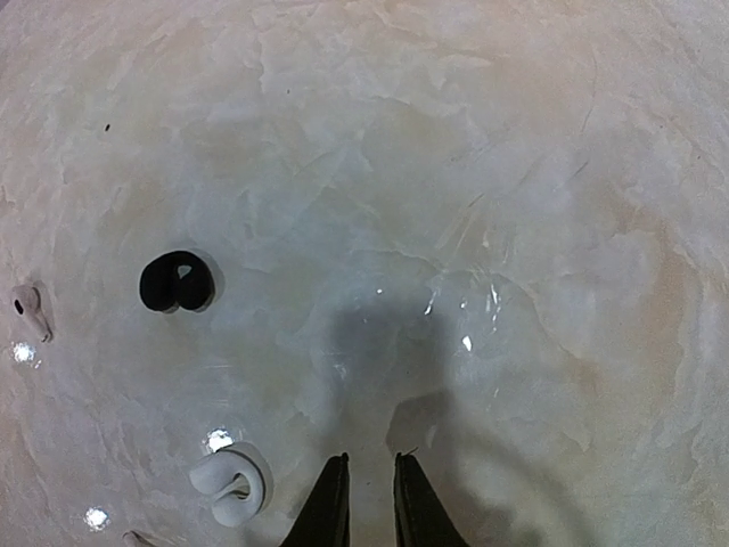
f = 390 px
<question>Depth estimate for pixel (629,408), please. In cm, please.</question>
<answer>Looks like 10.7 cm.</answer>
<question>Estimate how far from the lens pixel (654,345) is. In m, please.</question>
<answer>About 0.109 m.</answer>
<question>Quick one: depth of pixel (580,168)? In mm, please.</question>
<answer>Looks like 123 mm.</answer>
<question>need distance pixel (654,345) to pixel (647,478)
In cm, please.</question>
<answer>Around 4.9 cm.</answer>
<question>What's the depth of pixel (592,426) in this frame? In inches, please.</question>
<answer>Looks like 4.3 in.</answer>
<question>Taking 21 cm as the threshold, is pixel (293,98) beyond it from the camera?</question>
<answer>no</answer>
